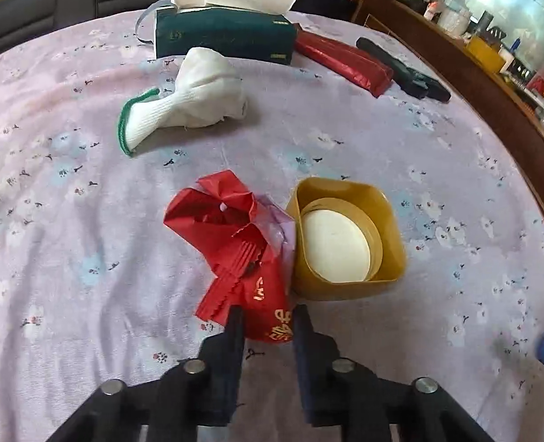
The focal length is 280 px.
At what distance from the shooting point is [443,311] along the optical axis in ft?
0.522

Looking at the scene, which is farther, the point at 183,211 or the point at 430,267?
the point at 430,267

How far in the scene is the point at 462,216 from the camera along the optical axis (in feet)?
0.710

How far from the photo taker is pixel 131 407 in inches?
2.28

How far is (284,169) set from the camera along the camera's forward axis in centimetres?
19.2

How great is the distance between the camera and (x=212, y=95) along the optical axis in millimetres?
165

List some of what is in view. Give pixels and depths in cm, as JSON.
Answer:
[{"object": "red wrapper", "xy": [246, 266], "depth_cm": 12.0}]

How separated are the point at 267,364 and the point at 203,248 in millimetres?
65

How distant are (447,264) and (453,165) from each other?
142 mm

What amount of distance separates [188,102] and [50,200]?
0.375ft

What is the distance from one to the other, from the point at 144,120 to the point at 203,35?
0.420ft

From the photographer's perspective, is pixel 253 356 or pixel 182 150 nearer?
pixel 253 356

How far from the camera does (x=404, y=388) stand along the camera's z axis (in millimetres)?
66

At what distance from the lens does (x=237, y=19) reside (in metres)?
0.220

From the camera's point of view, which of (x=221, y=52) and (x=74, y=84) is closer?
(x=74, y=84)

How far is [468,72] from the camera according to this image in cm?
47.9

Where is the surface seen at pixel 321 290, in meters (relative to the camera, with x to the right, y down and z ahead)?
(0.024, 0.034, 0.130)

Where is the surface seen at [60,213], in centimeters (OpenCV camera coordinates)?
(-13.4, -0.8, 13.7)
